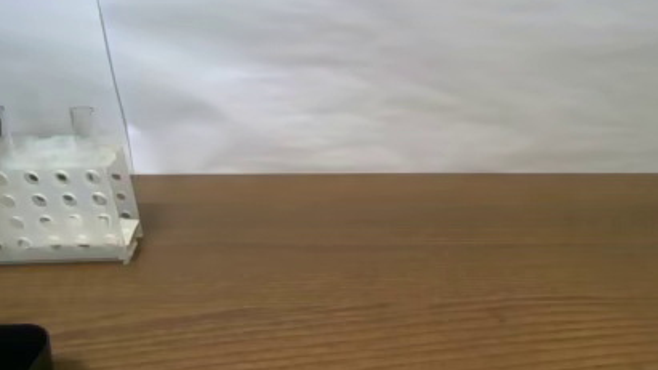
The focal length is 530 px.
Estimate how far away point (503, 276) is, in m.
0.462
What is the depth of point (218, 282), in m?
0.430
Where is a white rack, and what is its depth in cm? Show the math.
Pixel: (32, 205)
Endpoints: (9, 153), (13, 261)
Size in the image = √((13 − 9)² + (261 − 153)²) = 108 px
Real size ≈ 9.0 cm
Depth = focal length × real size / size in the image = 530 × 9.0 / 108 = 44.2 cm
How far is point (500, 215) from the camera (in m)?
0.562
